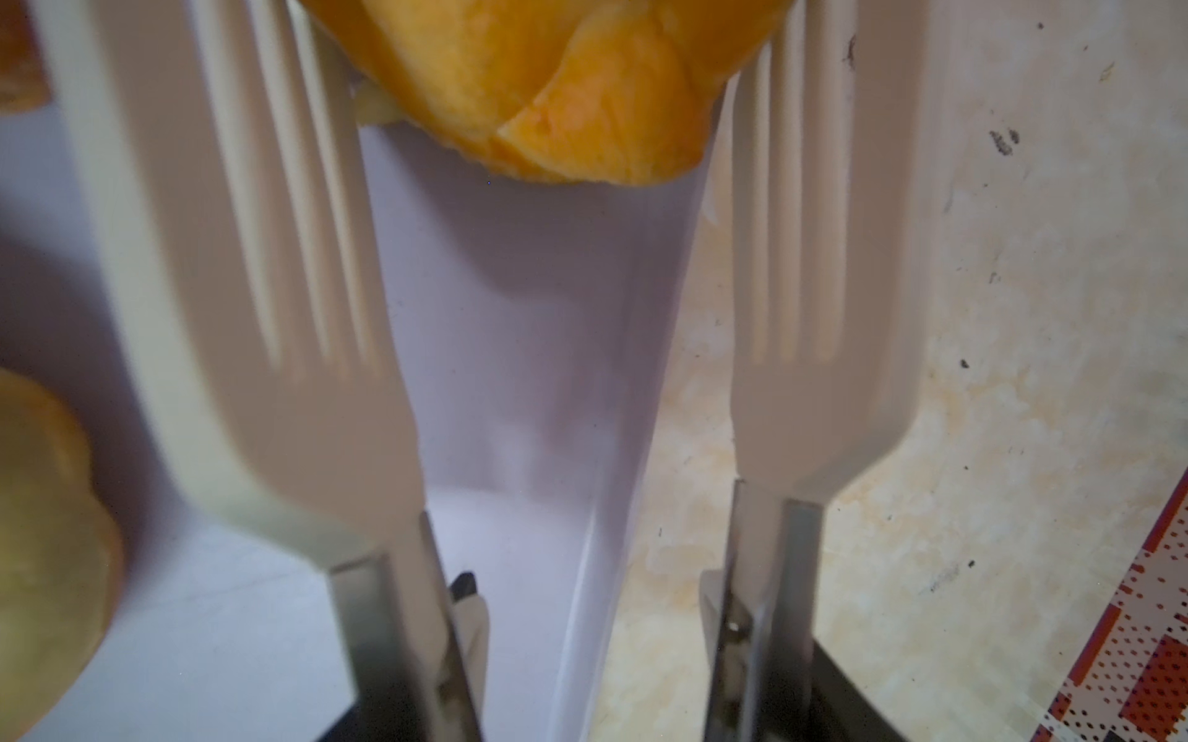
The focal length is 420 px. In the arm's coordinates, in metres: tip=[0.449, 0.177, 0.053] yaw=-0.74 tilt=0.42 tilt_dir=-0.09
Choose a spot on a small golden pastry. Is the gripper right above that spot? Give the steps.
Small golden pastry: at (563, 91)
Spot straight below the gripper: (560, 518)
Offset right in the picture: about -0.008 m
Offset up in the picture: about 0.094 m
Picture right, in the arm's axes = (cos(yaw), sin(yaw)) = (cos(-0.74), sin(-0.74)) = (0.738, -0.674)
Picture up, in the arm's axes = (-sin(yaw), cos(yaw)) = (0.674, 0.738)
Move = offset right * picture right + offset up * picture up = -0.008 * (0.738, -0.674) + 0.094 * (0.674, 0.738) = (0.057, 0.075) m
New position = tip + move = (0.449, 0.177) + (0.057, 0.075) = (0.506, 0.252) m
Distance to move = sqrt(0.057^2 + 0.075^2) = 0.094 m
Lined up (within 0.02 m)? 0.094 >= 0.02, so no
